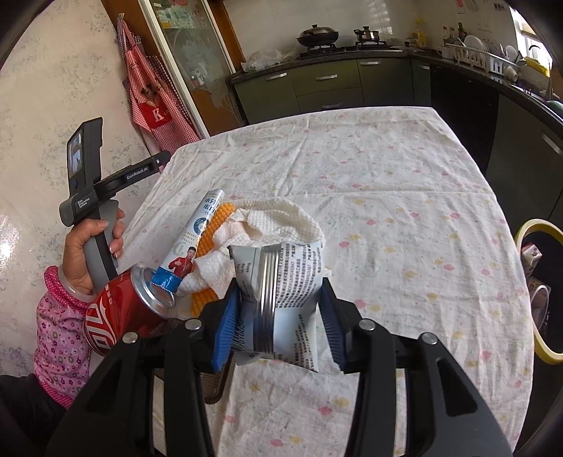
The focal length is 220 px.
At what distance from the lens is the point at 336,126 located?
35.7 centimetres

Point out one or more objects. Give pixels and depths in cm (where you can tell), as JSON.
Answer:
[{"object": "yellow corn cob", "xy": [211, 231], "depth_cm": 21.8}, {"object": "yellow-rimmed bin", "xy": [538, 292]}, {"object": "pink floral sleeve", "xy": [57, 333]}, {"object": "red soda can", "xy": [119, 313], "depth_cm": 15.2}, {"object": "crumpled silver-white snack wrapper", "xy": [281, 292], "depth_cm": 10.5}, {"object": "white-blue tube", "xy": [191, 239], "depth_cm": 20.9}]

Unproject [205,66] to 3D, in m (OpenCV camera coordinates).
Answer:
(-0.458, -1.018, 0.991)

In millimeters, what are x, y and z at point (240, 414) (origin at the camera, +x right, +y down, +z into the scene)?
(-29, 139, 117)

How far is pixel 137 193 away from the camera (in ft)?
2.950

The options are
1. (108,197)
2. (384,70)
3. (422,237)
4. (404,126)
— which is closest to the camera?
(422,237)

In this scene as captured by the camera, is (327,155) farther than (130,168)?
Yes

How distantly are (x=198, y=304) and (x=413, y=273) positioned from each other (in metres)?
0.189

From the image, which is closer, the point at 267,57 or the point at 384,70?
the point at 384,70

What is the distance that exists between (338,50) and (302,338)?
1.732 meters

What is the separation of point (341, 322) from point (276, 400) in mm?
101

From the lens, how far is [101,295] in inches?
6.50

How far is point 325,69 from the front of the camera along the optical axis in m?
1.121

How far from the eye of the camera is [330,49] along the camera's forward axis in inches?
45.07

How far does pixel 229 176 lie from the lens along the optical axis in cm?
34.6

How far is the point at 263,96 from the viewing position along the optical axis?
4.369 feet

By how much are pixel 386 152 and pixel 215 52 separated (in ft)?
5.039

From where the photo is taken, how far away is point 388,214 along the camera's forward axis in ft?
0.666
